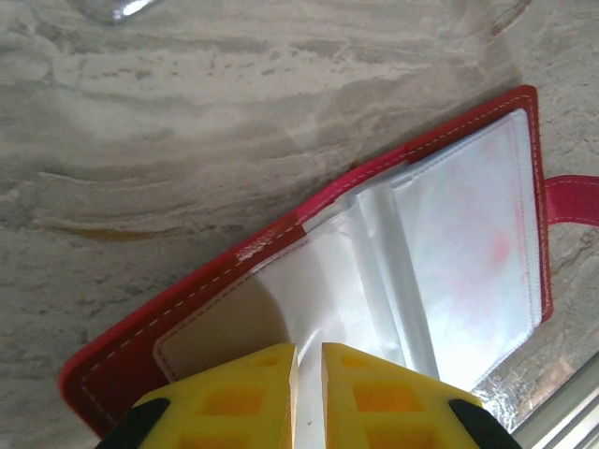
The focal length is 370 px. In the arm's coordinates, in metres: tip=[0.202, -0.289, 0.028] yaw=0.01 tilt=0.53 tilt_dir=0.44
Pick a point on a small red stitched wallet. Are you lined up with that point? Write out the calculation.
Small red stitched wallet: pixel (413, 264)
Going straight down, the gripper lands at: (292, 344)
Gap right in the picture ≈ 0.040 m
Gap up in the picture ≈ 0.018 m
Picture right, in the arm's axes = (cos(yaw), sin(yaw)) = (cos(0.01), sin(0.01)) = (1.000, 0.010)
Picture up, in the arm's axes = (-sin(yaw), cos(yaw)) = (-0.010, 1.000)
Move = gap right × picture right + gap up × picture up = 0.040 × (1.000, 0.010) + 0.018 × (-0.010, 1.000) = (0.040, 0.018) m
Target = tip + move = (0.202, -0.289) + (0.040, 0.018) = (0.242, -0.271) m
Length of the move = √(0.040² + 0.018²) = 0.044 m
Lined up (within 0.02 m)? 0.044 ≥ 0.02, so no
